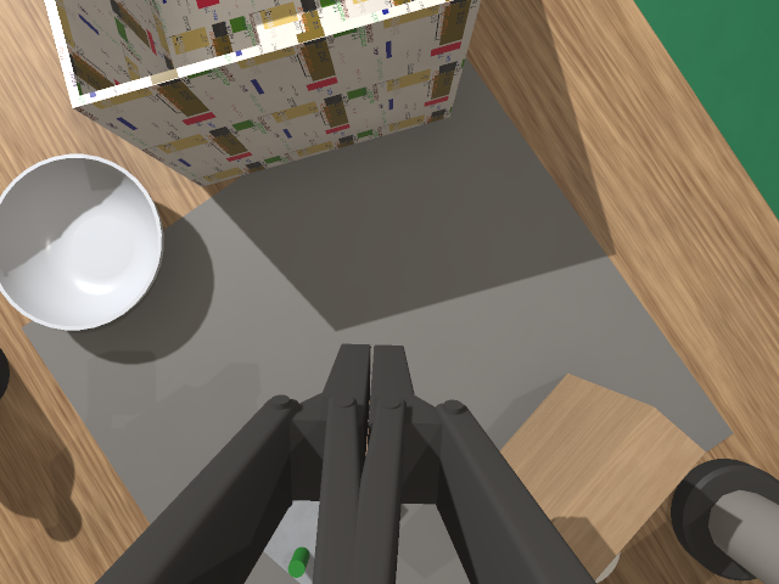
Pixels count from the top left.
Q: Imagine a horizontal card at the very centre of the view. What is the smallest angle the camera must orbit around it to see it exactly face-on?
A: Around 2 deg.
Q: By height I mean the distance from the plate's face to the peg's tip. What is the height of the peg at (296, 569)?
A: Around 0.9 inches.
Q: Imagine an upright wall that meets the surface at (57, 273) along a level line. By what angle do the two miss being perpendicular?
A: Around 33 deg.
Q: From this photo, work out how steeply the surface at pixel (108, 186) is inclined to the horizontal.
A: Around 44 deg.
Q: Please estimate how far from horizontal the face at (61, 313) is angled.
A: Around 59 deg.
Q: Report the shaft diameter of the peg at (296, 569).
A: Around 0.5 inches.
